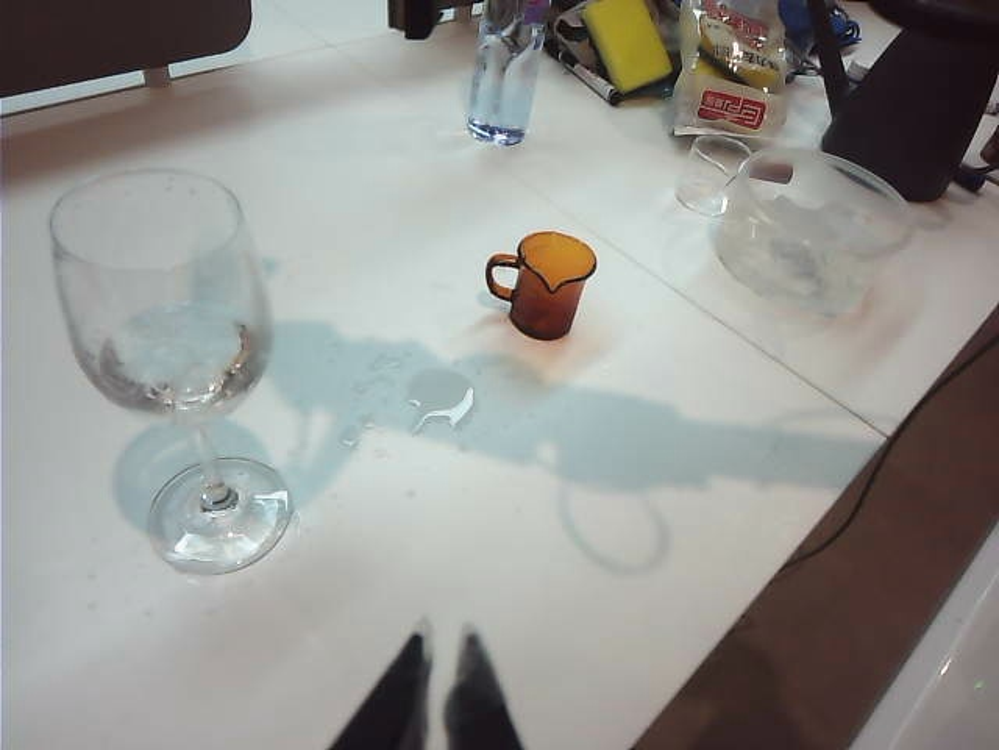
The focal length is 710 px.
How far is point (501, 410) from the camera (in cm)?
48.3
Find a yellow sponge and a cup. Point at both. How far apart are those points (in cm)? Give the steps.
Yellow sponge: pixel (618, 24), depth ≈ 79.9 cm
Cup: pixel (553, 261), depth ≈ 51.7 cm
Gap in the image plane ≈ 32.4 cm
Depth gap = 79.9 - 51.7 = 28.2 cm
Straight-line distance = √(gap in the image plane² + depth gap²) = √(32.4² + 28.2²) = 43.0 cm
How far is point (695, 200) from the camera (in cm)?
70.4
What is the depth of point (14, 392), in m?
0.43
